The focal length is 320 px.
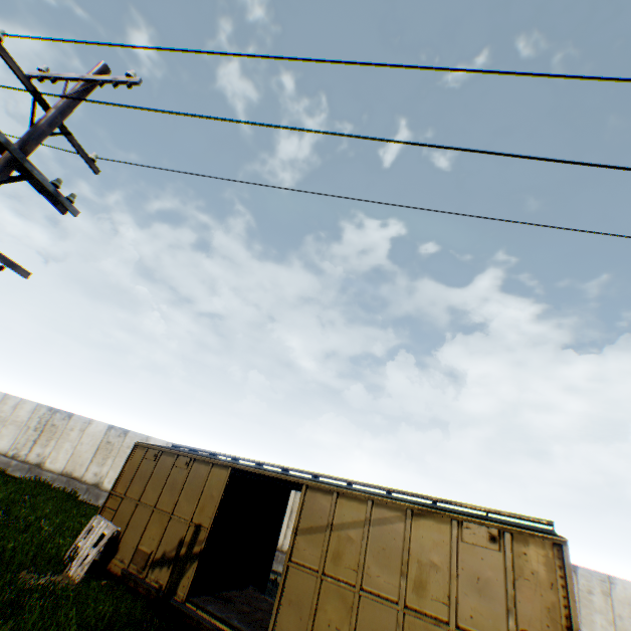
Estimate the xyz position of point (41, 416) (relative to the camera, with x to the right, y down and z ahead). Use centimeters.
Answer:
(-1571, 584, 1854)

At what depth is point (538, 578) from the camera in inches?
202

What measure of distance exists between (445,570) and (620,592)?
1398 centimetres

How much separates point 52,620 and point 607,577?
754 inches

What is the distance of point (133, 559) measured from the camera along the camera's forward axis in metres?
9.07

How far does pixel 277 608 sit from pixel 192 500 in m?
3.90

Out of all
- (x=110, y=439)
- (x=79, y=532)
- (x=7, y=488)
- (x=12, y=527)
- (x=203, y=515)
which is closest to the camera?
(x=203, y=515)

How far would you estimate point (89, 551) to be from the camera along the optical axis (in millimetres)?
9406

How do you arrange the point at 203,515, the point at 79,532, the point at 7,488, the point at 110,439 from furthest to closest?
the point at 110,439
the point at 7,488
the point at 79,532
the point at 203,515

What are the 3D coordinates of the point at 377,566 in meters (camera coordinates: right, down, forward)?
(1.22, 4.93, 6.26)

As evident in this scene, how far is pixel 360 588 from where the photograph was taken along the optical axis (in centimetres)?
617

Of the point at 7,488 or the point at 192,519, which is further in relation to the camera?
the point at 7,488

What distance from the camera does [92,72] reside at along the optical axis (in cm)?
582

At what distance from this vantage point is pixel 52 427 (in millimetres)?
18166

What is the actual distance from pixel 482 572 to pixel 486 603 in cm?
41

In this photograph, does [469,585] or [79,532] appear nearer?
[469,585]

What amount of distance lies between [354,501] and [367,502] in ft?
1.02

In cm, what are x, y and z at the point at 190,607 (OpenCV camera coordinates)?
(-293, 687, 752)

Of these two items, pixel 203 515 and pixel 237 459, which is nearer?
pixel 203 515

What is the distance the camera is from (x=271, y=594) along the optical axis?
1184 centimetres

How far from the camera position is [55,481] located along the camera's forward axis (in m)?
16.7

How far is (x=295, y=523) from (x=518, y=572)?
4443 millimetres

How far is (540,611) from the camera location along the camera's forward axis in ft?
16.1
